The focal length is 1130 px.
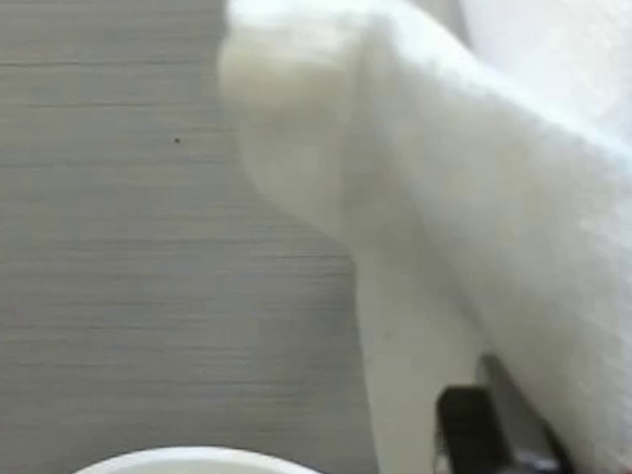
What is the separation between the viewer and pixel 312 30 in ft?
0.499

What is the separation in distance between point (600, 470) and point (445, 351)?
3.5cm

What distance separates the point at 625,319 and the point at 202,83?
12.96 inches

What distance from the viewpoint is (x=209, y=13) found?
1.428 feet

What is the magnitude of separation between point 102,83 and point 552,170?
0.340 metres

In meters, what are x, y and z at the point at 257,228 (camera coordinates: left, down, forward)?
(0.024, -0.003, 0.466)

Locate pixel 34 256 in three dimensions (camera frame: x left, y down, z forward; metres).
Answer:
(0.119, 0.009, 0.482)

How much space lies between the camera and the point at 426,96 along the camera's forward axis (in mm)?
143

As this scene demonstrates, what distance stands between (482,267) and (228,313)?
34.3cm

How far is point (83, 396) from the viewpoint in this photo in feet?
1.659

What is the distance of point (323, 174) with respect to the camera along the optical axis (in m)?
0.164

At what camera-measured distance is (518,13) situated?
0.496ft

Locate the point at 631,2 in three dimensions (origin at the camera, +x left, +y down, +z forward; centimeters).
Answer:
(-4.0, -3.0, 14.5)

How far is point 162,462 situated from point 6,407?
0.258 feet

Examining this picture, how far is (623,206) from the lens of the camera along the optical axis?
0.435ft

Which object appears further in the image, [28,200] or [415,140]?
[28,200]

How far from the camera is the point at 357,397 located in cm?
48.8

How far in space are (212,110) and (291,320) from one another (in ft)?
0.312

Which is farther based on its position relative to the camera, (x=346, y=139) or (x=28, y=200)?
(x=28, y=200)

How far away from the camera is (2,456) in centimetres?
52.3
